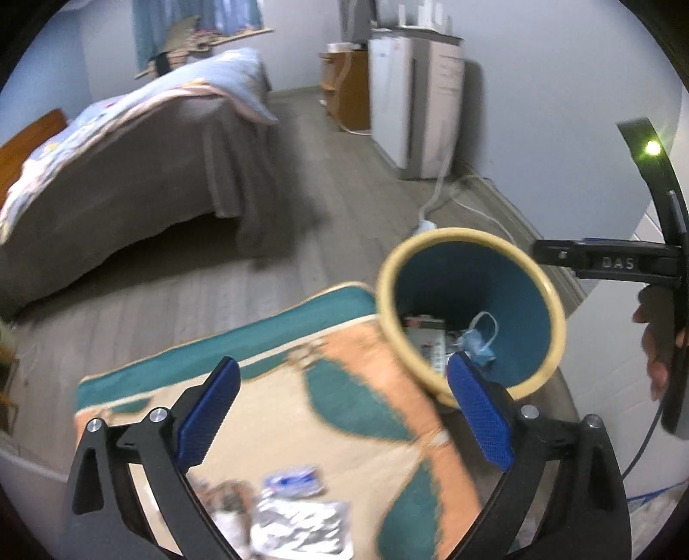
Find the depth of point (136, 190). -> ~0.524 m
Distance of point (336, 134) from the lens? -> ~1.335 m
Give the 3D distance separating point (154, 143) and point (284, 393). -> ~0.657 m
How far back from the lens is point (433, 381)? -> ~0.233 m
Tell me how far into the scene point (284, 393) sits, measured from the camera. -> ~0.263 m
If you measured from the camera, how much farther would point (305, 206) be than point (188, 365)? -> ~0.602 m
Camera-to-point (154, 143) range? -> ~0.466 m
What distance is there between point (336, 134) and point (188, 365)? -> ~1.429 m
